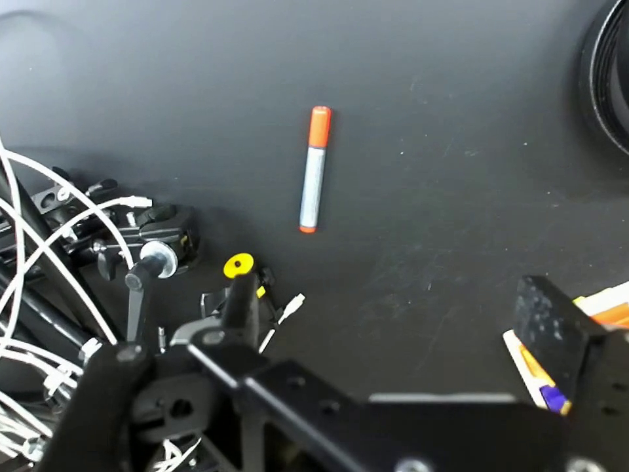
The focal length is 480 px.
As the crow flies, the surface at (420, 368) to the surface at (61, 196) is 45.1 cm.
The distance between the lens and the surface at (420, 368) is 60.3 cm.
Along the camera's viewing axis, the surface at (513, 30) is 44.9 cm out.
The distance from the camera to the surface at (61, 196) comes out to 45.9 cm.
The distance between the lens and the surface at (626, 43) is 41.3 cm.
Depth comparison of the surface at (42, 417) and the surface at (604, 427): the farther is the surface at (42, 417).
